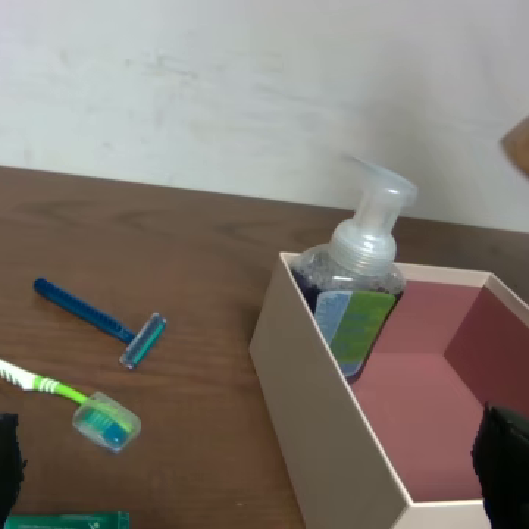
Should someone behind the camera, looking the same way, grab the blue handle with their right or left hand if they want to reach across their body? right
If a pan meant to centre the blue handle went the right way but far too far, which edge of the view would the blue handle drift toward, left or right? right
